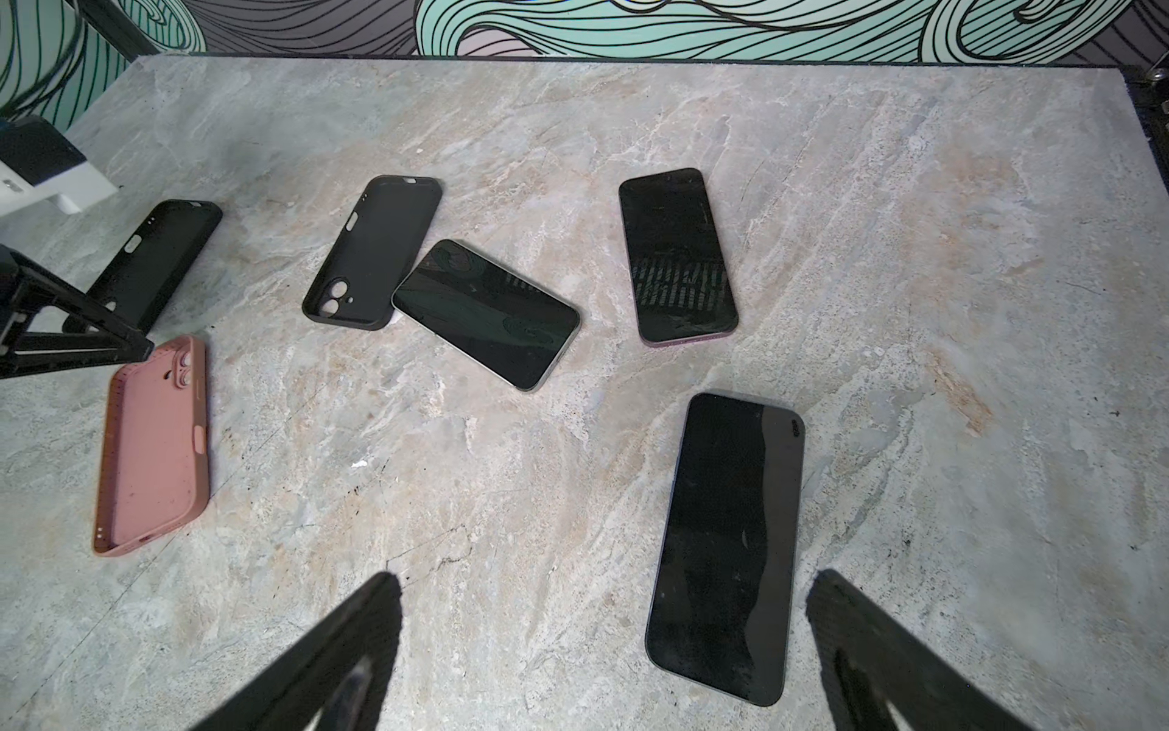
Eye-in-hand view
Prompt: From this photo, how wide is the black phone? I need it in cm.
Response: 7.0

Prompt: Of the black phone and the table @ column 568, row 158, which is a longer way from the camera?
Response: table

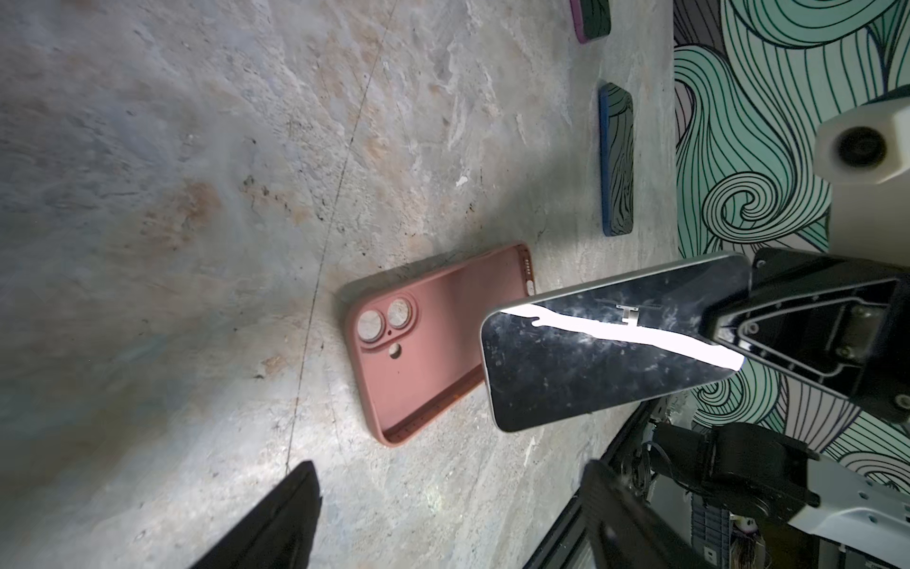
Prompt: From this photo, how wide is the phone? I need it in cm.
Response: 7.2

